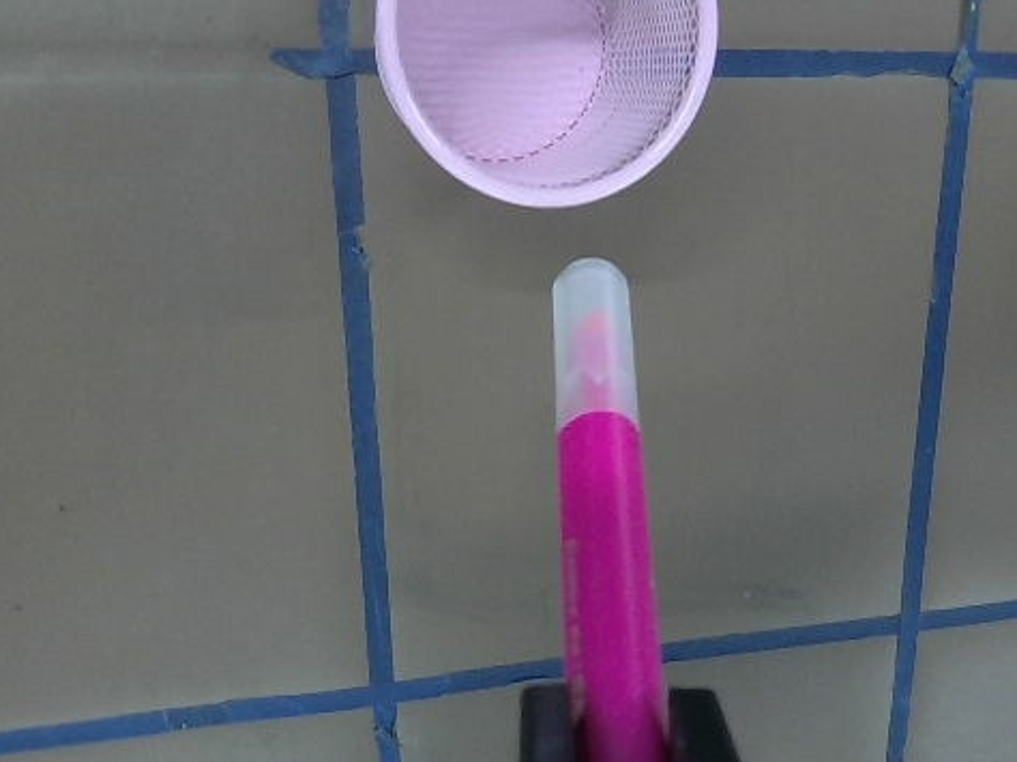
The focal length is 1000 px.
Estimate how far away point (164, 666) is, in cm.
38.9
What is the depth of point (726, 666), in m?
0.444
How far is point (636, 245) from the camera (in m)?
0.381
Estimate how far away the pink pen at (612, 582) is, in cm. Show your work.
Real size ≈ 1.5 cm
Edges: (564, 586), (652, 579)
Size in the image = sqrt((652 - 564)^2 + (586 - 579)^2) = 88 px
Distance from the camera = focal length * real size / size in the image = 1000 * 1.5 / 88 = 17.0 cm
